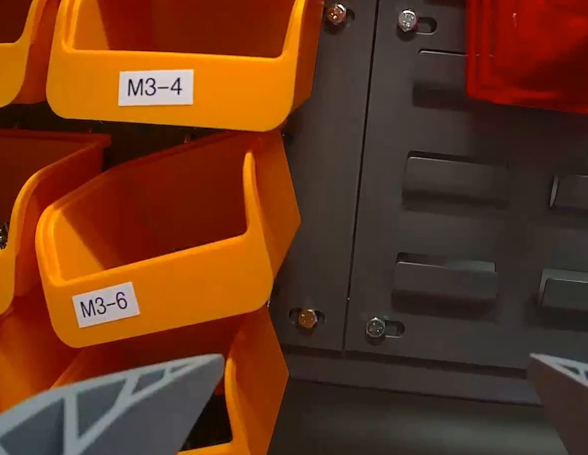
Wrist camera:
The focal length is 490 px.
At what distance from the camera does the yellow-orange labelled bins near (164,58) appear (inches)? 6.7 inches
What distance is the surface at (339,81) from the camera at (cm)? 23.8 centimeters
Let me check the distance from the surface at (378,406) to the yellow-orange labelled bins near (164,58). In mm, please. 190 millimeters
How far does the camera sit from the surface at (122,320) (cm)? 17.9 centimeters
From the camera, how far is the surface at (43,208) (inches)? 7.9 inches
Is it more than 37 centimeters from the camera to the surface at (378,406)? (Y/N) N
